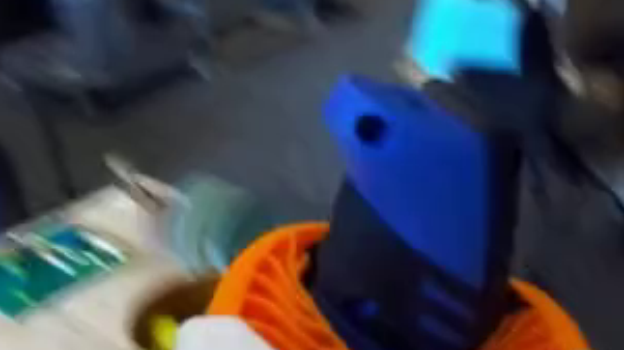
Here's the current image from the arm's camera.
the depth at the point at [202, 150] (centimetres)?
It's 347.6 cm away.
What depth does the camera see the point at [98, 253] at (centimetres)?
The camera is 102.6 cm from the point at [98, 253].
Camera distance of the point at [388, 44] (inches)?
It's 181.4 in away.
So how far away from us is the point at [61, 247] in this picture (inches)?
Close to 41.3 in.
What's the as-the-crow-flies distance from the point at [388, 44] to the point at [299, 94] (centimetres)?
Roughly 87.4 cm in a straight line.
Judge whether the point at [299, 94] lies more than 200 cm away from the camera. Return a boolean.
true
